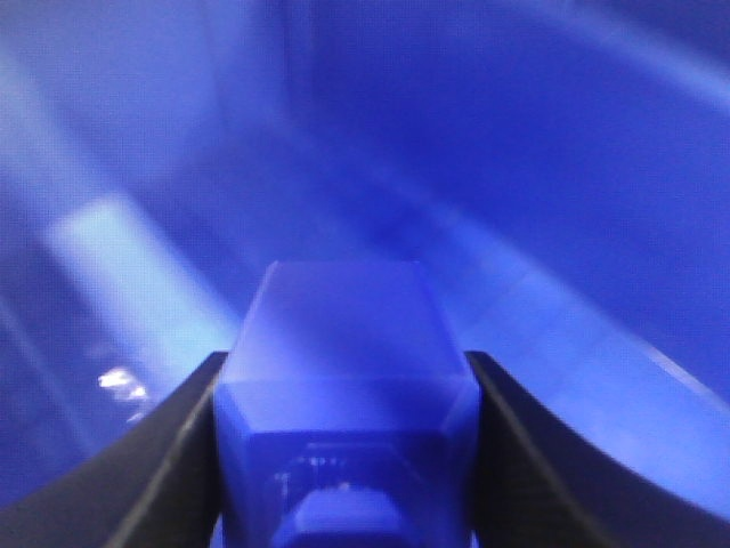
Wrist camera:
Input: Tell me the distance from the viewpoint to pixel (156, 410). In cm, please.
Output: 9.5 cm.
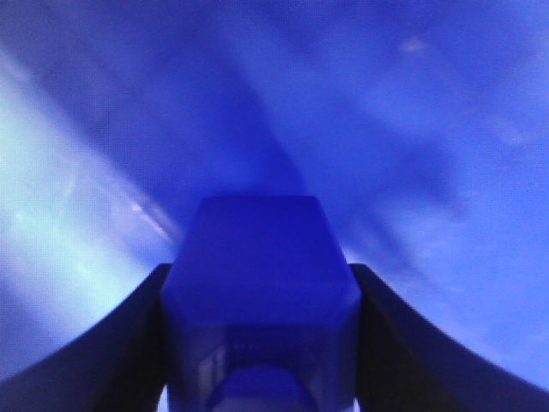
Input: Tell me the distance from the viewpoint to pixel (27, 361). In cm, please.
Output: 17.3 cm.
